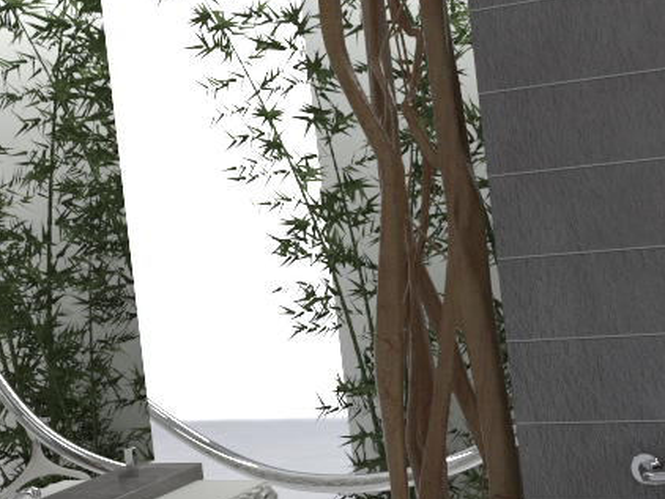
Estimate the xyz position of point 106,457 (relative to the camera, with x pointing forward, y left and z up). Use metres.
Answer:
(3.89, 0.62, -0.57)

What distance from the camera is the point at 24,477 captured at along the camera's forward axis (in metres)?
3.61

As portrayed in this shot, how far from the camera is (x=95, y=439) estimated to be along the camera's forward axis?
385 cm

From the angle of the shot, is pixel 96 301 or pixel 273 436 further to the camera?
pixel 273 436

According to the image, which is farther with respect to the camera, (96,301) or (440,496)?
(96,301)

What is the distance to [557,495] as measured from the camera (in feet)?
7.31

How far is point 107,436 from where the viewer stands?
12.8 ft

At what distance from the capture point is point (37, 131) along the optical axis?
3728 mm

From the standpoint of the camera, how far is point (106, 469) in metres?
3.88

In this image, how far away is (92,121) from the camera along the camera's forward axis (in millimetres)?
3925

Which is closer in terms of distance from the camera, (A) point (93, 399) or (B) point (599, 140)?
(B) point (599, 140)

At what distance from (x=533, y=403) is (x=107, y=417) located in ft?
6.32

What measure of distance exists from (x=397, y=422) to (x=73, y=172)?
171 centimetres

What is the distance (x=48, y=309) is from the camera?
3722 mm

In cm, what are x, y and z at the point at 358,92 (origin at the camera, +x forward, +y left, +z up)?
(238, -4, 27)

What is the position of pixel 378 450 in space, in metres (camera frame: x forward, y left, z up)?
(6.54, -0.22, -0.93)

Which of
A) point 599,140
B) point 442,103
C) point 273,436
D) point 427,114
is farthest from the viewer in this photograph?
point 273,436

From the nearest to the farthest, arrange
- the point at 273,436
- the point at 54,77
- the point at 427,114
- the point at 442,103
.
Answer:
1. the point at 442,103
2. the point at 54,77
3. the point at 427,114
4. the point at 273,436

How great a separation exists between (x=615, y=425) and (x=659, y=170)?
0.40 meters

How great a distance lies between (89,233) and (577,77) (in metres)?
2.05

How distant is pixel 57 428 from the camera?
12.2ft

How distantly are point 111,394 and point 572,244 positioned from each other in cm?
205

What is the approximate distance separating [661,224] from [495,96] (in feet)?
1.09
